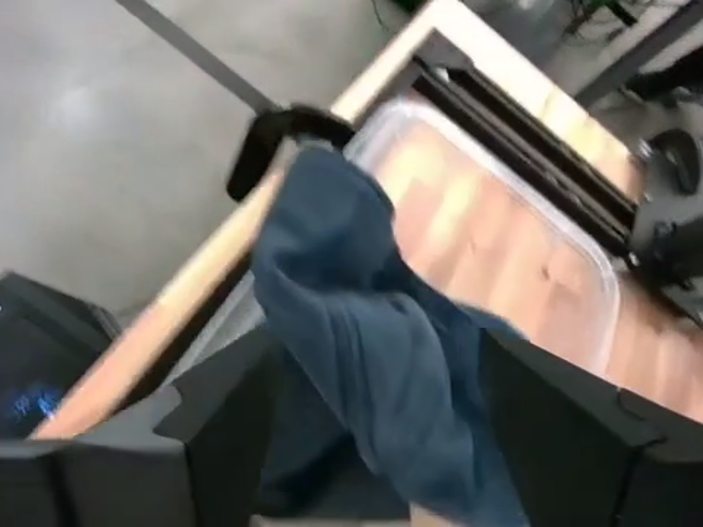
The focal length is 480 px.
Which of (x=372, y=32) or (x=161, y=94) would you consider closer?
(x=161, y=94)

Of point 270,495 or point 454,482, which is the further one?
point 270,495

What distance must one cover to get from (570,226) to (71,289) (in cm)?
104.0

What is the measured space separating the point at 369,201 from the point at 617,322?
429 millimetres

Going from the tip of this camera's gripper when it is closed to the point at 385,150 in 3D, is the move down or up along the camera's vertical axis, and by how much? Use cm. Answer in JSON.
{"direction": "up", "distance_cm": 13.0}

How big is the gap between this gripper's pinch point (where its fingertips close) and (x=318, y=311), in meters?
0.068

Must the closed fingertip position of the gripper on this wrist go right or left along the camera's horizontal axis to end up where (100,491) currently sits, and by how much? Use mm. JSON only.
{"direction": "left", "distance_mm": 29}

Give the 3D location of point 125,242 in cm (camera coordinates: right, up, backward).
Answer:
(-55.7, 5.2, -115.6)

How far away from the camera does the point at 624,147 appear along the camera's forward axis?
635 mm

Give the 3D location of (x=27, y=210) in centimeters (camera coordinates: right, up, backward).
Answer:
(-76.1, 12.5, -109.4)

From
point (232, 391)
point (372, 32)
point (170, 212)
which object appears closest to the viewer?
point (232, 391)

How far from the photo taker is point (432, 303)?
0.809 feet

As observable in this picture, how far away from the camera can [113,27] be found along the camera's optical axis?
136.8 centimetres

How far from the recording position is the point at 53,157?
1.162 meters

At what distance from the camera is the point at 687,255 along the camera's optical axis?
51.3cm

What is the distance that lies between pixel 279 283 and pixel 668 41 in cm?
159.1

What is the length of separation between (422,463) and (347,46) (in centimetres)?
177.0

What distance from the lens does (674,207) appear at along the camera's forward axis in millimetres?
575

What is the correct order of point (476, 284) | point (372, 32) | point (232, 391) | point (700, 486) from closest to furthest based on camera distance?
point (700, 486) → point (232, 391) → point (476, 284) → point (372, 32)

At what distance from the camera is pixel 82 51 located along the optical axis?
1.299 metres

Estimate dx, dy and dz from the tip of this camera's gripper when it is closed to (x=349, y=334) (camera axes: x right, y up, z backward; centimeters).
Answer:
(-1.0, -0.7, -7.0)

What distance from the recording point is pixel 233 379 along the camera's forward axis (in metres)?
0.074

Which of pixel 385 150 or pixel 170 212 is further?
pixel 170 212

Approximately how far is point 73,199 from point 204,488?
1283mm

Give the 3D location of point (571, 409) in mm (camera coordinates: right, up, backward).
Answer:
(33, -22, -72)

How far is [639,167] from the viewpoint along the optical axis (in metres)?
0.623

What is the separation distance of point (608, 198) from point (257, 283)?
0.515 metres
